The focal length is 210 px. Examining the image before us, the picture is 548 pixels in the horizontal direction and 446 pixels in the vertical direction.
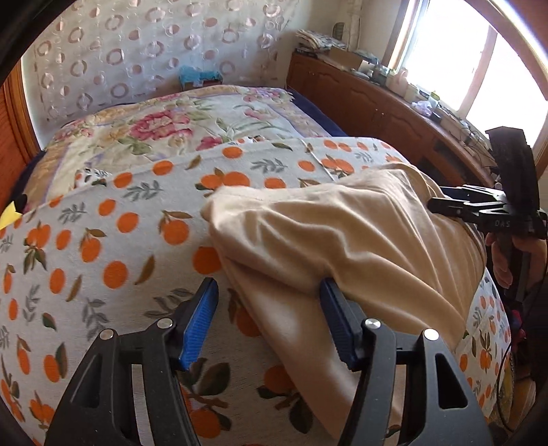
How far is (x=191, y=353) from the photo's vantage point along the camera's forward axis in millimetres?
68

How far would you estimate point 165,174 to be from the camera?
17.0cm

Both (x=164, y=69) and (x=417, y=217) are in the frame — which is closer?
(x=417, y=217)

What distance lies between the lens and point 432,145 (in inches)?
34.09

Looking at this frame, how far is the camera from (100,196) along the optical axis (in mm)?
143

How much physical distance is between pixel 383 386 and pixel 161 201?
0.575 feet

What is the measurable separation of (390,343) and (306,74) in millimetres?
2019

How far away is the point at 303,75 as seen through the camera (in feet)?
4.93

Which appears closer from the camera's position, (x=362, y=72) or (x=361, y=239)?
(x=361, y=239)

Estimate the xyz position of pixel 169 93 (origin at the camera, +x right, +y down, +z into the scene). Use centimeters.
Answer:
(-81.2, -112.0, 132.3)

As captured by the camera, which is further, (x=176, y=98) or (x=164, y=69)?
(x=164, y=69)

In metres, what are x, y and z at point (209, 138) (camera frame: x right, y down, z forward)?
(-0.206, -0.319, 0.660)

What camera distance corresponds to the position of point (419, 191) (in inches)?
6.36

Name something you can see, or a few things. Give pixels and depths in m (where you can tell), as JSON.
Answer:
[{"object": "brown wooden cabinet", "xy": [373, 103], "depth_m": 1.100}, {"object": "cream soft cotton garment", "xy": [336, 233], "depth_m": 0.108}, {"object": "bright window", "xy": [456, 58]}]

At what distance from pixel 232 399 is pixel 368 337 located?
3.11 inches

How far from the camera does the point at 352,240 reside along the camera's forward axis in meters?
0.11

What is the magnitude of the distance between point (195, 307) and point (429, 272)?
14.1 centimetres

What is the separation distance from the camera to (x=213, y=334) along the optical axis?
10.7 cm
